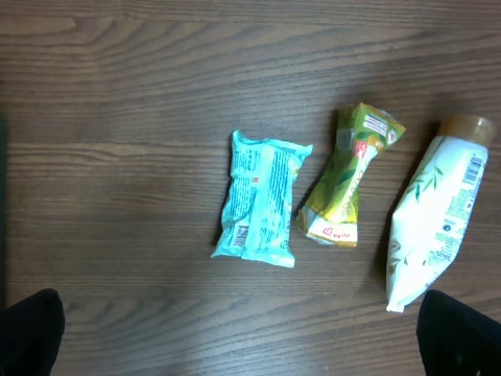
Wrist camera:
Trimming the picture strip by strip from its bottom, does the green packet at column 370, row 131 survive longer than the white tube at column 432, row 213? Yes.
If the green packet at column 370, row 131 were moved to the other side of the barcode at column 476, row 161, which way would it travel in the picture, right or left? Right.
After a quarter turn clockwise of the image, which of the white tube at column 432, row 213 or the green packet at column 370, row 131 lies closer to the right edge? The green packet.
Imagine showing someone this image flipped left-to-right; which object would they see farther left, the green packet at column 370, row 131 or the barcode at column 476, row 161? The barcode.
To centre the white tube at column 432, row 213 in the photo, should the white tube at column 432, row 213 be slid right or left, as seen from the camera? Left.
